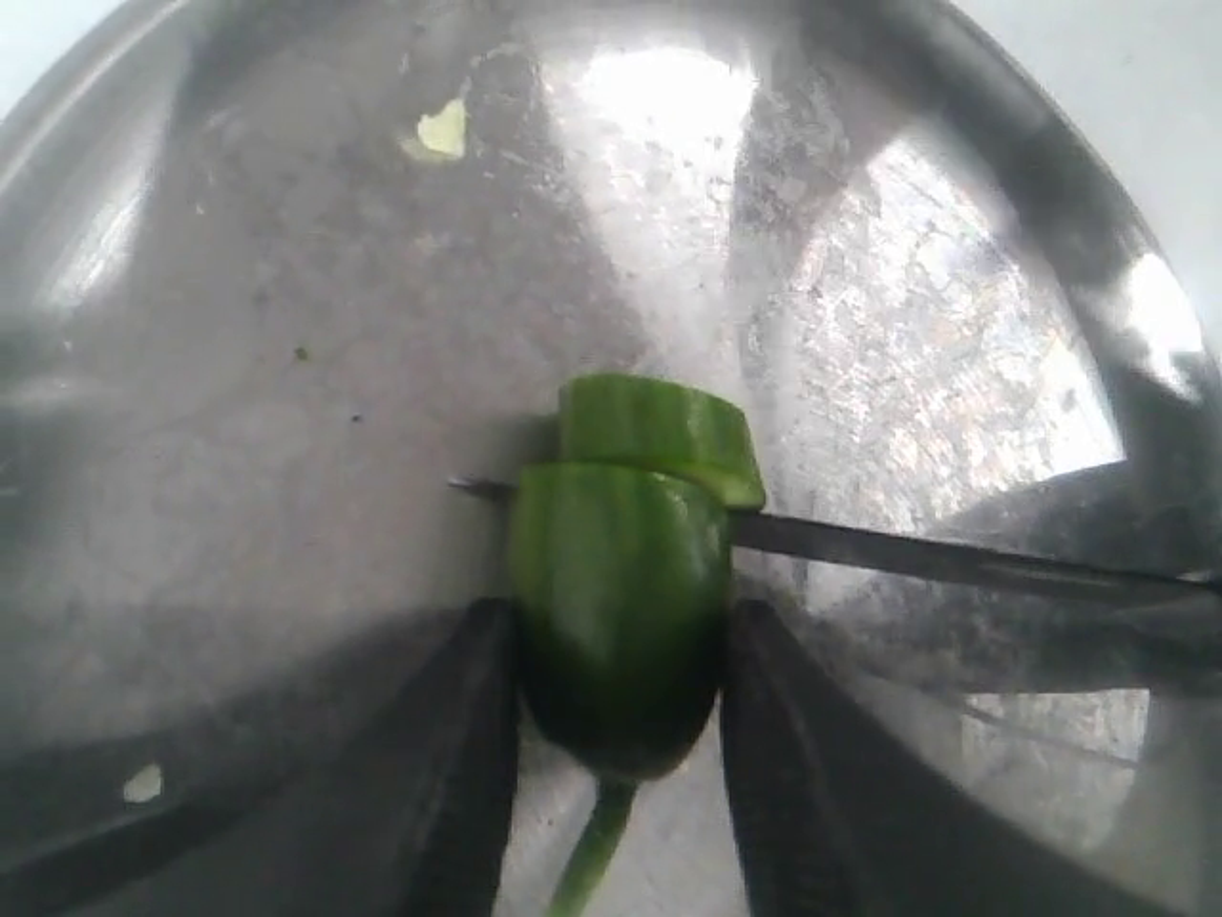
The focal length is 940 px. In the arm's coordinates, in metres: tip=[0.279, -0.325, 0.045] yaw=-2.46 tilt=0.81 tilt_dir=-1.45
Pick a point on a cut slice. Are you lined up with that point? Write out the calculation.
Cut slice: pixel (659, 430)
Where the gripper would land, going straight down: (622, 667)
Offset right in the picture ≈ -0.002 m
Offset up in the picture ≈ 0.028 m
Picture right, in the arm's axes = (cos(yaw), sin(yaw)) = (cos(-2.46), sin(-2.46)) = (-0.777, -0.630)
Picture up, in the arm's axes = (-sin(yaw), cos(yaw)) = (0.630, -0.777)
Move = offset right × picture right + offset up × picture up = -0.002 × (-0.777, -0.630) + 0.028 × (0.630, -0.777) = (0.019, -0.020) m
Goal = tip + move = (0.279, -0.325) + (0.019, -0.020) = (0.298, -0.345) m
Distance to move = √(0.019² + (-0.020)²) = 0.028 m
Lined up (within 0.02 m)? 0.028 ≥ 0.02, so no
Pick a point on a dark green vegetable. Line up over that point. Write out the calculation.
Dark green vegetable: pixel (621, 612)
Where the gripper would land, going straight down: (622, 667)
Offset right in the picture ≈ -0.007 m
Offset up in the picture ≈ 0.006 m
Picture right, in the arm's axes = (cos(yaw), sin(yaw)) = (cos(-2.46), sin(-2.46)) = (-0.777, -0.630)
Picture up, in the arm's axes = (-sin(yaw), cos(yaw)) = (0.630, -0.777)
Move = offset right × picture right + offset up × picture up = -0.007 × (-0.777, -0.630) + 0.006 × (0.630, -0.777) = (0.009, 0.000) m
Goal = tip + move = (0.279, -0.325) + (0.009, 0.000) = (0.288, -0.325) m
Distance to move = √(0.009² + 0.000²) = 0.009 m
Already lined up (within 0.02 m)? 0.009 < 0.02, so yes
